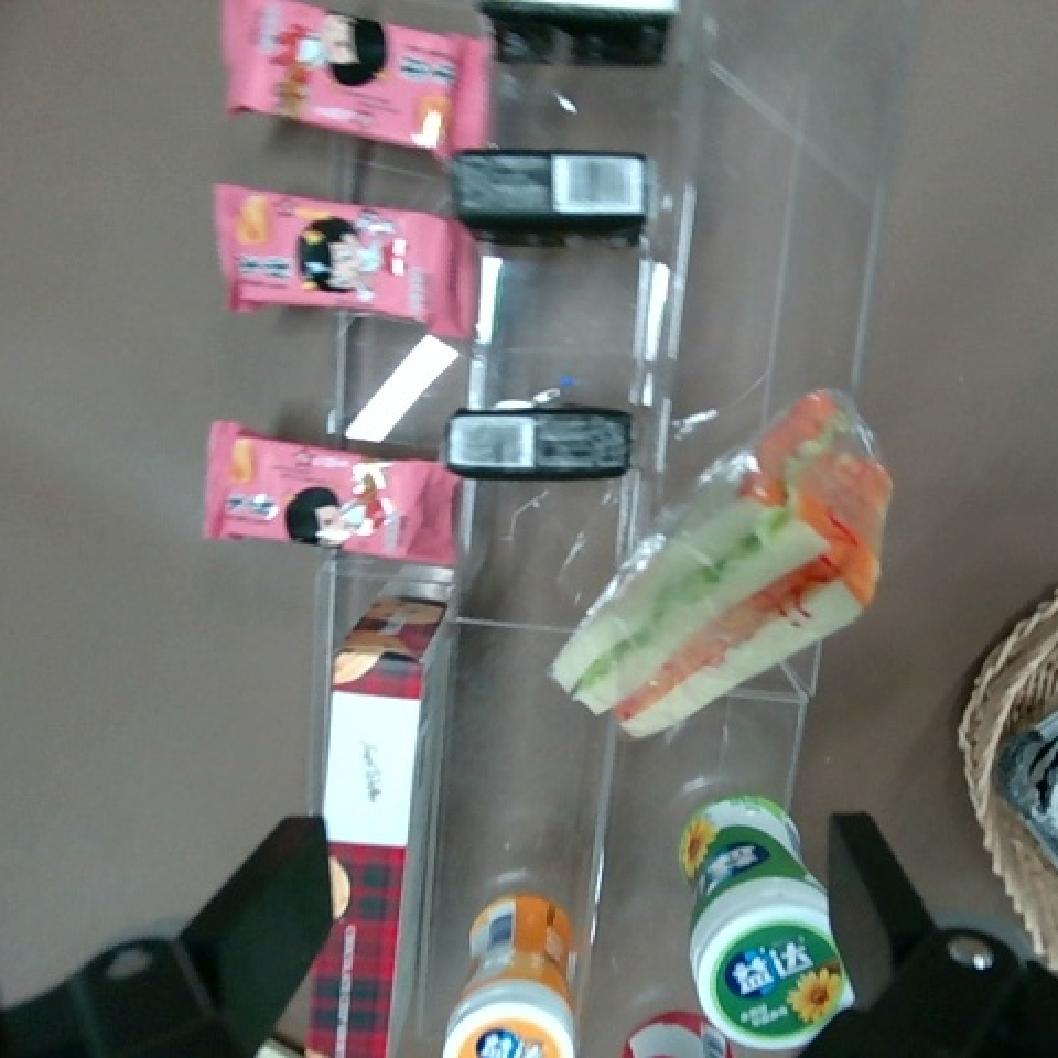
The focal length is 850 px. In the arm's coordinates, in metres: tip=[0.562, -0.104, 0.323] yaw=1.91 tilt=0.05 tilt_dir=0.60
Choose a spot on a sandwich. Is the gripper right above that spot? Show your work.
Sandwich: pixel (765, 567)
Going straight down, the gripper lands at: (609, 604)
Error right in the image ≈ 0.046 m
Error up in the image ≈ 0.026 m
Image right, in the arm's axes = (cos(yaw), sin(yaw)) = (cos(1.91), sin(1.91)) = (-0.333, 0.943)
Image up, in the arm's axes = (-sin(yaw), cos(yaw)) = (-0.943, -0.333)
Move = error right · image right + error up · image up = 0.046 · (-0.333, 0.943) + 0.026 · (-0.943, -0.333) = (-0.040, 0.035) m
New position = tip + move = (0.562, -0.104) + (-0.040, 0.035) = (0.522, -0.069) m
Length of the move = √((-0.040)² + 0.035²) = 0.053 m
Lined up (within 0.02 m)? 0.053 ≥ 0.02, so no
